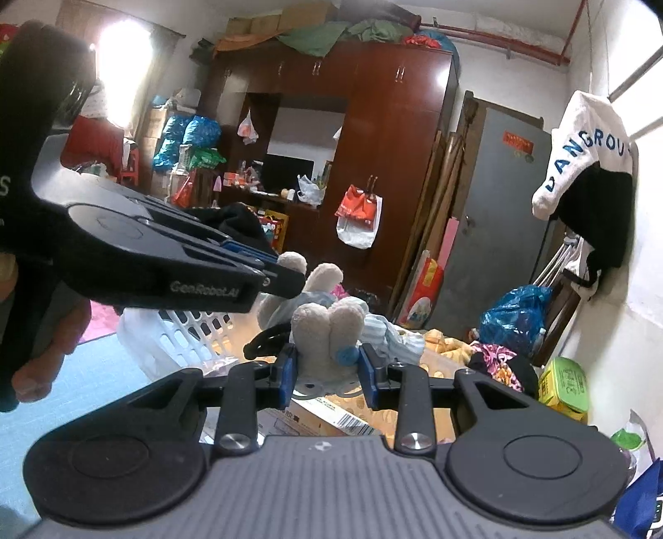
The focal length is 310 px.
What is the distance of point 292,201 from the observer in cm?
272.2

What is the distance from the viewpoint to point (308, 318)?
0.14m

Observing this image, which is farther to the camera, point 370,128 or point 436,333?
point 370,128

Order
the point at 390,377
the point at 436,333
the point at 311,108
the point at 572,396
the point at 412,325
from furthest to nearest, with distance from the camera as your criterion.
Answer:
the point at 311,108 → the point at 412,325 → the point at 436,333 → the point at 572,396 → the point at 390,377

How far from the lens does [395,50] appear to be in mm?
2012

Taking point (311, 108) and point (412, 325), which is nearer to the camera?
point (412, 325)

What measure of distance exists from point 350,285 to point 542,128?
2.30 m

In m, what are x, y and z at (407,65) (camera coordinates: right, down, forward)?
(0.642, -1.712, 2.011)

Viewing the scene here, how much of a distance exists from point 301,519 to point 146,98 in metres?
3.92

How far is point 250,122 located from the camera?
2874 mm

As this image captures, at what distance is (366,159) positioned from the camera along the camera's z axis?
2331 millimetres

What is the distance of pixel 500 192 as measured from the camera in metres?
2.19

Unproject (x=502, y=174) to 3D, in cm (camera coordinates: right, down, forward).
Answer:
(143.1, -84.9, 215.7)

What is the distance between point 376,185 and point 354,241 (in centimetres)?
47.7

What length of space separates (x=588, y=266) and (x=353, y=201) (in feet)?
5.82

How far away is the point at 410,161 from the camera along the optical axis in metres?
2.18

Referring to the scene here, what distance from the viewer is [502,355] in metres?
1.04

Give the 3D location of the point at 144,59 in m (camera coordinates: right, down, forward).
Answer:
(-2.057, -2.443, 2.362)

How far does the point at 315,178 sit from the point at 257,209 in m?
0.64

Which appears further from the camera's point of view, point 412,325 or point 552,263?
point 412,325

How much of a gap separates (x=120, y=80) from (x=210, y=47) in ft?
3.92

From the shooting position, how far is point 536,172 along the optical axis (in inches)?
79.91

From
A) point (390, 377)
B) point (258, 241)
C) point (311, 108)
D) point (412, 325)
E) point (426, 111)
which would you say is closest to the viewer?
point (390, 377)
